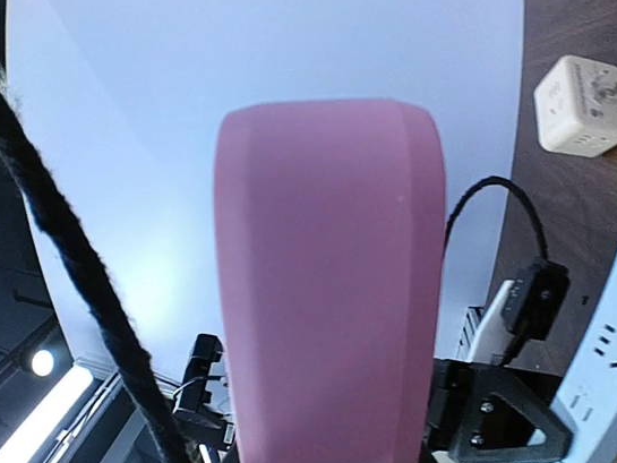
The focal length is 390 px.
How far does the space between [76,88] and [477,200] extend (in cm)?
70.4

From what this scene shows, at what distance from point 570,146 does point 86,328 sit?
0.976m

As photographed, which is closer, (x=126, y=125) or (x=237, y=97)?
(x=237, y=97)

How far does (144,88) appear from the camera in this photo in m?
0.556

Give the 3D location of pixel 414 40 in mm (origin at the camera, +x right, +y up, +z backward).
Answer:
(140, 254, -453)

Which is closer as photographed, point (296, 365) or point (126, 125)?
point (296, 365)

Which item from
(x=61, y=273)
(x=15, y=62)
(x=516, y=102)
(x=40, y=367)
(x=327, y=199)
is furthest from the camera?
(x=40, y=367)

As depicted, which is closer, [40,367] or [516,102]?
[516,102]

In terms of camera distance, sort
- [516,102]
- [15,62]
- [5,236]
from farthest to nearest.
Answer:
[5,236] > [15,62] > [516,102]

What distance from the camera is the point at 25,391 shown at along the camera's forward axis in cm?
212.2

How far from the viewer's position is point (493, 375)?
0.651 ft

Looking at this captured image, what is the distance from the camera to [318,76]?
50.3 centimetres

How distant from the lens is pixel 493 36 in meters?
0.419

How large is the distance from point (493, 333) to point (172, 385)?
2.583ft

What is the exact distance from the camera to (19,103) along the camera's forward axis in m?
0.625

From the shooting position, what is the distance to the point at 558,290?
0.216 meters

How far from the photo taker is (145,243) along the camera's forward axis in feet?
2.224

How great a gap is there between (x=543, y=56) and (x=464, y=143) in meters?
0.172

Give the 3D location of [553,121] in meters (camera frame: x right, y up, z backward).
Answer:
(0.175, 0.079, -0.229)

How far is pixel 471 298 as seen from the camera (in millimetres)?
582

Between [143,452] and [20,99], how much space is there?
4.175m

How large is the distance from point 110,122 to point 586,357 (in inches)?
27.82

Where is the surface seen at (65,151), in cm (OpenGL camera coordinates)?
(-47.8, 15.6, -63.9)
